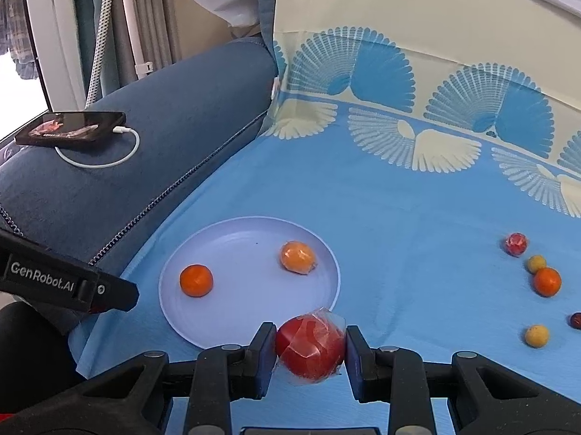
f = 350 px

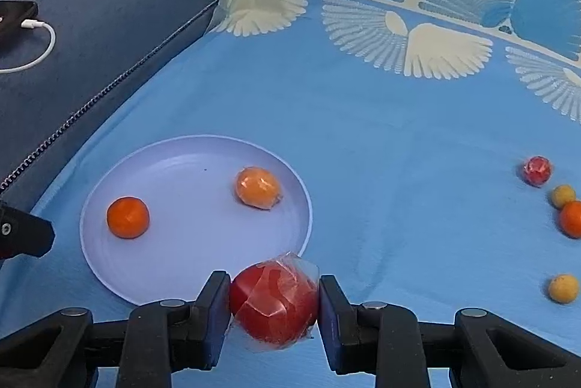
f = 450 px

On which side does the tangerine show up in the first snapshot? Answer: right
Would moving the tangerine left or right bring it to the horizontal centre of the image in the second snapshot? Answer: left
